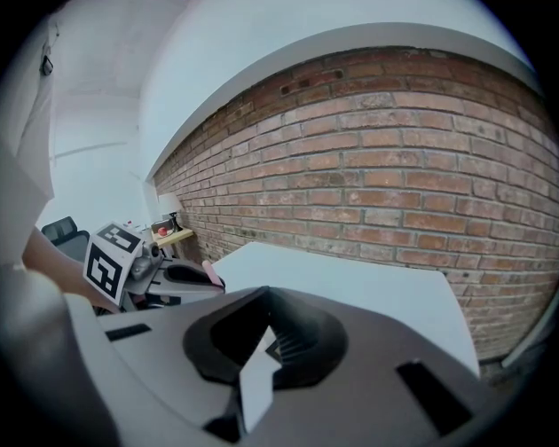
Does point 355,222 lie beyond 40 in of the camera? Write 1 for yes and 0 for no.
0

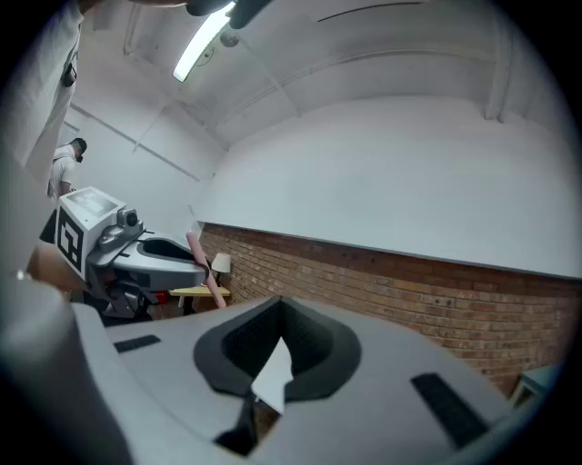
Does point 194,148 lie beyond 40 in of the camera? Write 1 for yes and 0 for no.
1

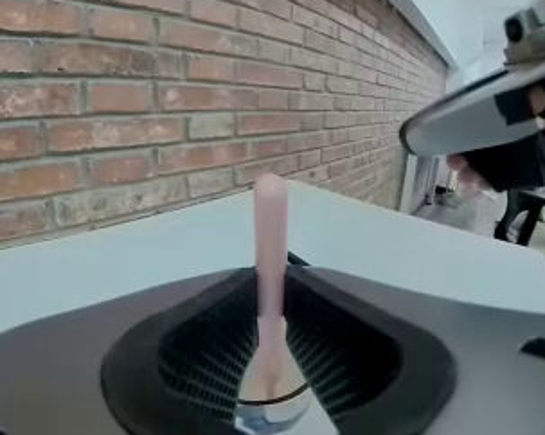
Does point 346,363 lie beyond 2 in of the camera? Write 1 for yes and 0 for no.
1

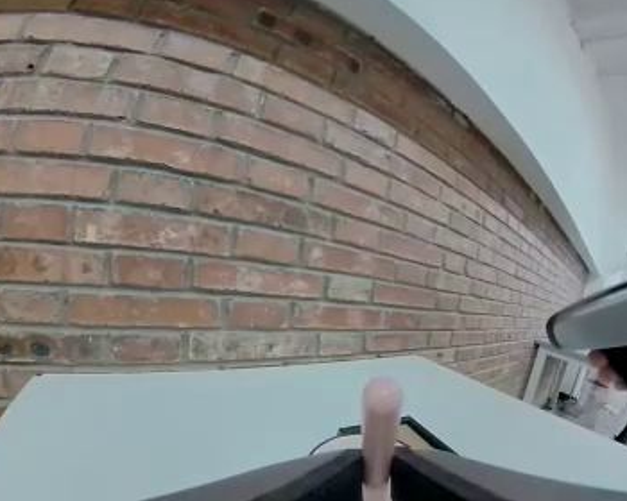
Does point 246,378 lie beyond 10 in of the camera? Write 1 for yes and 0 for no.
1

